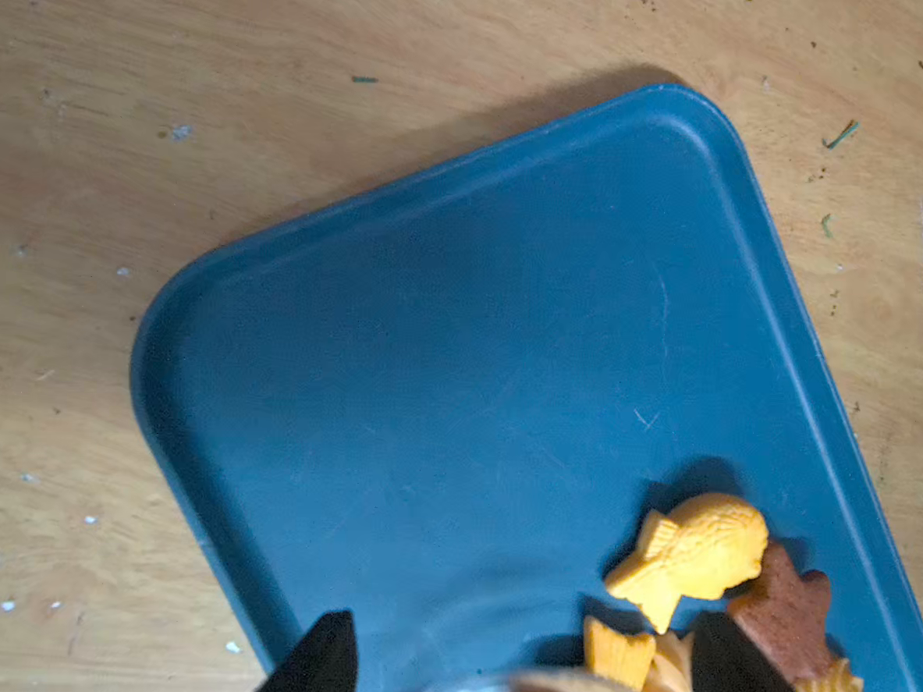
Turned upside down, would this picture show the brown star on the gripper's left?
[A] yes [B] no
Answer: [A]
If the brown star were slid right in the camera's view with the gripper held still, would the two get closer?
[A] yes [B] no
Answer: [B]
